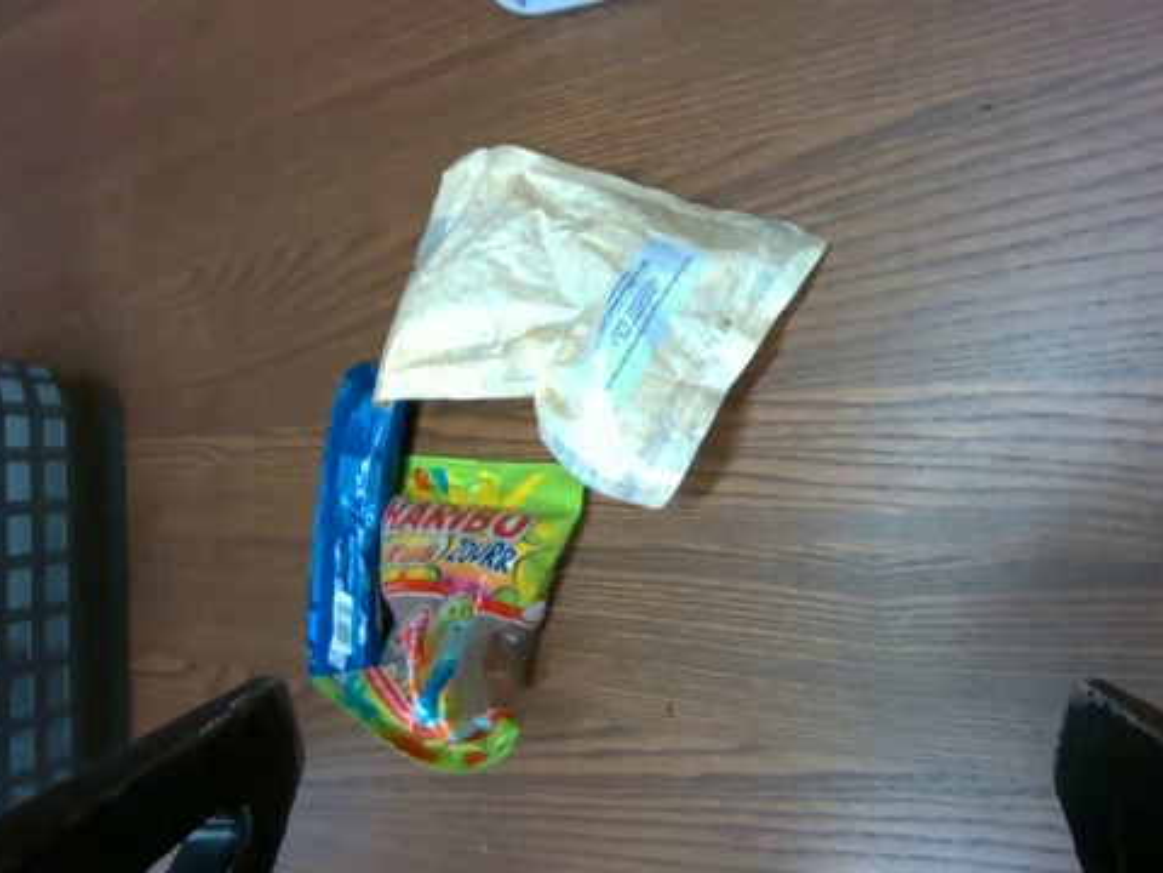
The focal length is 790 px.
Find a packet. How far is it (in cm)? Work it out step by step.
Pixel: (597, 299)
Edges: (552, 449), (642, 188)
Apparent size = √((642 - 552)² + (449 - 188)²) = 276 px
Real size ≈ 13.6 cm
Depth = focal length × real size / apparent size = 790 × 13.6 / 276 = 38.9 cm
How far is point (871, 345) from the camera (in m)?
0.346
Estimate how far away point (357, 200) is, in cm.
49.3
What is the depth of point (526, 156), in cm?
41.9
